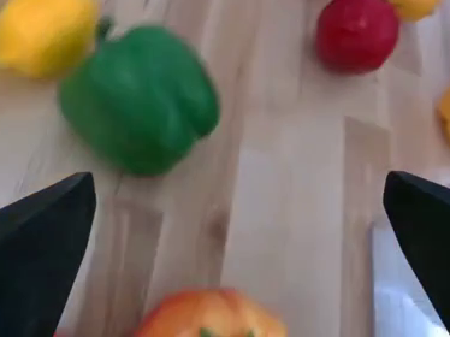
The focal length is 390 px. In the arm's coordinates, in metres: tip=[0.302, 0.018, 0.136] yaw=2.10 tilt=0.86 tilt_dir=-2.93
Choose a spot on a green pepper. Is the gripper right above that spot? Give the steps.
Green pepper: pixel (137, 94)
Going straight down, the gripper lands at: (139, 256)
Error right in the image: about -0.020 m
Error up in the image: about 0.066 m
Image right, in the arm's axes = (cos(yaw), sin(yaw)) = (cos(2.10), sin(2.10)) = (-0.505, 0.863)
Image up, in the arm's axes = (-sin(yaw), cos(yaw)) = (-0.863, -0.505)
Move = error right * image right + error up * image up = -0.020 * (-0.505, 0.863) + 0.066 * (-0.863, -0.505) = (-0.047, -0.051) m
New position = tip + move = (0.302, 0.018) + (-0.047, -0.051) = (0.255, -0.033) m
Distance to move = sqrt((-0.047)^2 + (-0.051)^2) = 0.069 m
Lined up (within 0.02 m)? 0.069 >= 0.02, so no
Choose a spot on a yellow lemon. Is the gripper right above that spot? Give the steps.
Yellow lemon: pixel (47, 17)
Going straight down, the gripper lands at: (139, 256)
Error right in the image: about -0.071 m
Error up in the image: about 0.120 m
Image right, in the arm's axes = (cos(yaw), sin(yaw)) = (cos(2.10), sin(2.10)) = (-0.505, 0.863)
Image up, in the arm's axes = (-sin(yaw), cos(yaw)) = (-0.863, -0.505)
Move = error right * image right + error up * image up = -0.071 * (-0.505, 0.863) + 0.120 * (-0.863, -0.505) = (-0.068, -0.122) m
New position = tip + move = (0.302, 0.018) + (-0.068, -0.122) = (0.234, -0.104) m
Distance to move = sqrt((-0.068)^2 + (-0.122)^2) = 0.140 m
Lined up (within 0.02 m)? 0.140 >= 0.02, so no
